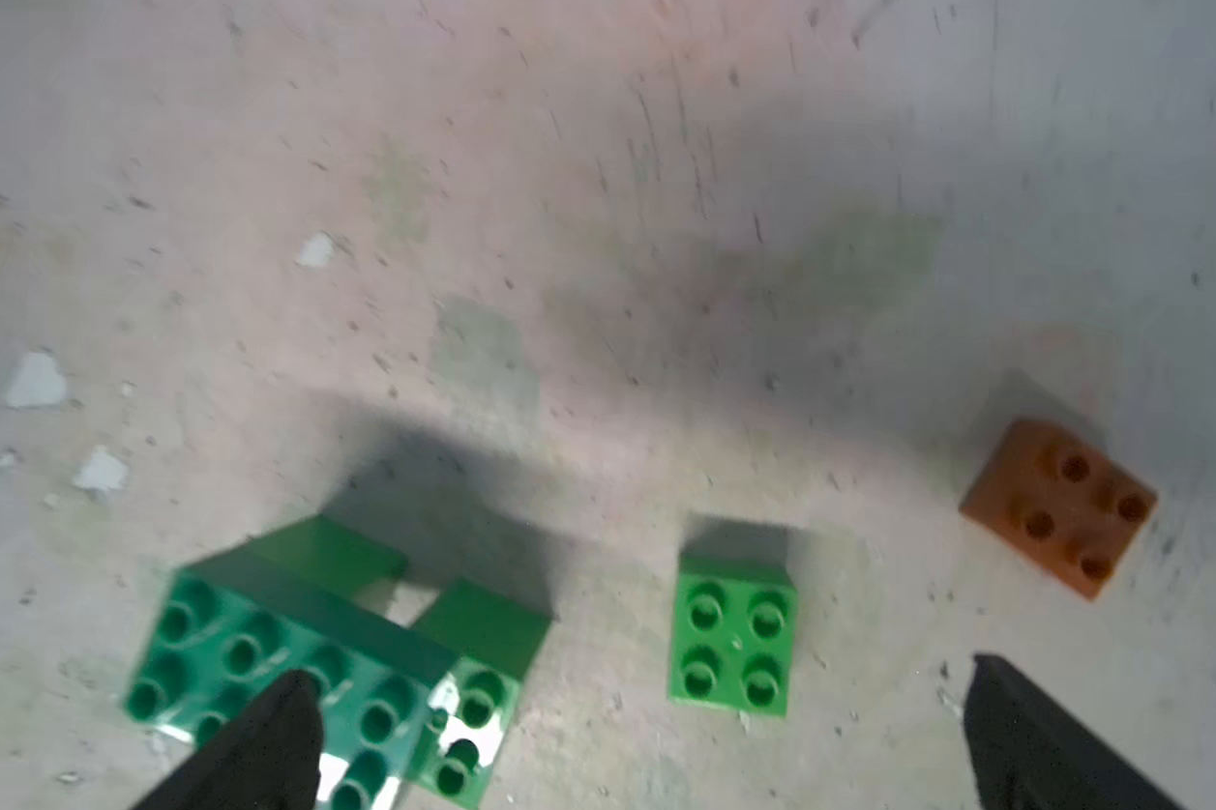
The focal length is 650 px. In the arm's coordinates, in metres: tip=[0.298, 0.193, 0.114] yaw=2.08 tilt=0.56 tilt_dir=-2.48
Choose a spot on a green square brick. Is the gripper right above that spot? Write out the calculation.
Green square brick: at (246, 621)
Spot straight below the gripper: (660, 532)
Gap right in the picture ≈ -0.088 m
Gap up in the picture ≈ -0.007 m
Picture right, in the arm's axes = (cos(yaw), sin(yaw)) = (cos(2.08), sin(2.08)) = (-0.487, 0.873)
Picture up, in the arm's axes = (-sin(yaw), cos(yaw)) = (-0.873, -0.487)
Move = gap right × picture right + gap up × picture up = -0.088 × (-0.487, 0.873) + (-0.007) × (-0.873, -0.487) = (0.049, -0.073) m
Target = tip + move = (0.298, 0.193) + (0.049, -0.073) = (0.347, 0.120) m
Distance to move = √(0.049² + (-0.073)²) = 0.088 m
Lined up (within 0.02 m)? 0.088 ≥ 0.02, so no
